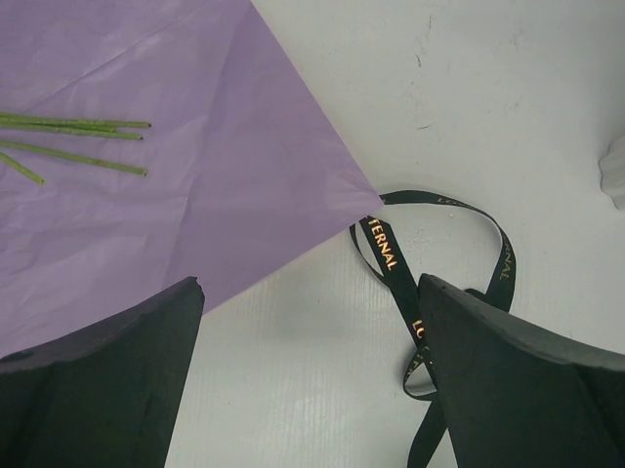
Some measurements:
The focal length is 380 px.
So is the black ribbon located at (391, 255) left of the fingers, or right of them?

Right, I think.

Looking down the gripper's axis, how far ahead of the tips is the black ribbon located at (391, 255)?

The black ribbon located at (391, 255) is 5.3 in ahead.

